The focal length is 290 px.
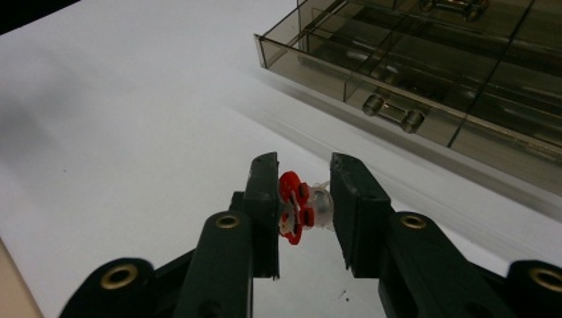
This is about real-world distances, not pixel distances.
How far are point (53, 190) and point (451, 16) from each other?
305 millimetres

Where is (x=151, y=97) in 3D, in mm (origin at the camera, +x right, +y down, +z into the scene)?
(-126, -60, 281)

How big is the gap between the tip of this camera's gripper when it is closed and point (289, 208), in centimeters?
2.8

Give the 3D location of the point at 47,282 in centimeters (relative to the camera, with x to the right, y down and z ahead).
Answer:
(-14.8, 7.9, 18.1)

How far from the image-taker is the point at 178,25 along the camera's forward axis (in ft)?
1.182

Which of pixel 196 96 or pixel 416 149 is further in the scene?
pixel 196 96

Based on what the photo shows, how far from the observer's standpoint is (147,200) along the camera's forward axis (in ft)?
0.691

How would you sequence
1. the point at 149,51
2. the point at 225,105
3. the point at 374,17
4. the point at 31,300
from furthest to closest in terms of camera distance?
the point at 149,51
the point at 225,105
the point at 374,17
the point at 31,300

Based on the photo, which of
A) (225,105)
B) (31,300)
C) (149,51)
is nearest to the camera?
(31,300)

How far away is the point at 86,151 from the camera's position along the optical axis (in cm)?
24.6

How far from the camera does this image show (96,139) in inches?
9.98

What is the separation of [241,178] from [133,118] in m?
0.130

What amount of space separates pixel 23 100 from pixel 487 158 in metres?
0.413

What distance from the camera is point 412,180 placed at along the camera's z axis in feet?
0.649

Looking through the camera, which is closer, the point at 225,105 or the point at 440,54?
the point at 440,54

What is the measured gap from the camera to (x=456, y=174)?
19.8 cm

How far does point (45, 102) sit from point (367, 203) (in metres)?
0.350

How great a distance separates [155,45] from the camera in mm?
337

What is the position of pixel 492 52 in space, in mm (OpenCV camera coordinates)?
(134, -67, 181)

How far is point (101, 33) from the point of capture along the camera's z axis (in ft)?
1.207

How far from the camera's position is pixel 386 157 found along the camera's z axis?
0.212 meters

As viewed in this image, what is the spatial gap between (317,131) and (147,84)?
18.5 centimetres

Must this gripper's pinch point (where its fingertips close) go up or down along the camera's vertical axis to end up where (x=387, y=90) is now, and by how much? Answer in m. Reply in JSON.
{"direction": "up", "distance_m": 0.047}

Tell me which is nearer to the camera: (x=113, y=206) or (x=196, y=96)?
(x=113, y=206)

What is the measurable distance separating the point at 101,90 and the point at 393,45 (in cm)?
28.2

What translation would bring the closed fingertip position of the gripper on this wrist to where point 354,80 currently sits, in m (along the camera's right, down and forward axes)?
(0.038, -0.056, 0.069)

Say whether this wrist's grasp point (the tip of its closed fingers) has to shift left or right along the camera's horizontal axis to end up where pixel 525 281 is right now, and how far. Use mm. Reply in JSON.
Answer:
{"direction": "right", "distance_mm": 39}
